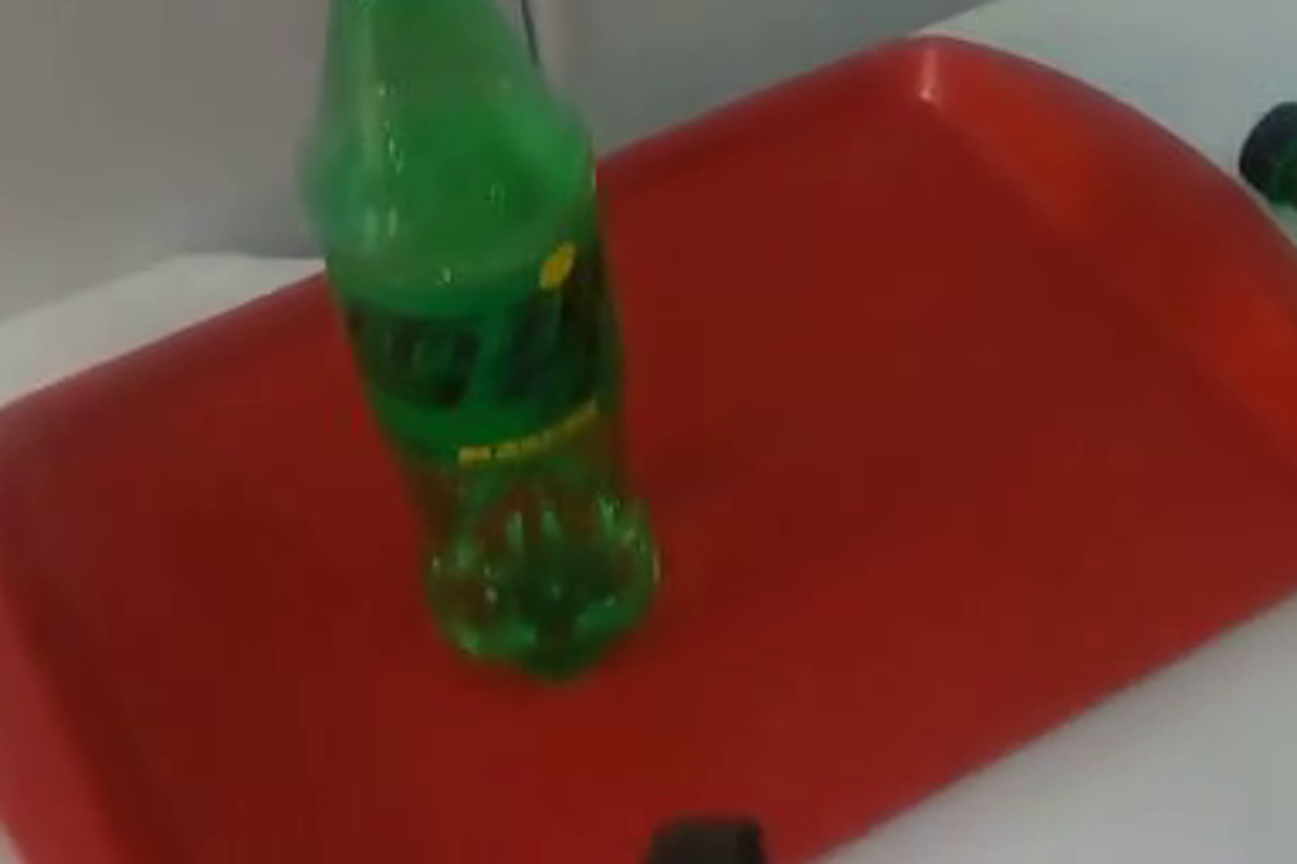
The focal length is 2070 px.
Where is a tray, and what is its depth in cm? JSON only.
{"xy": [1017, 387], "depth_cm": 61.9}
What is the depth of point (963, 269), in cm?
65.5
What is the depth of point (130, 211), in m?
0.648
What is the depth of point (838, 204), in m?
0.676
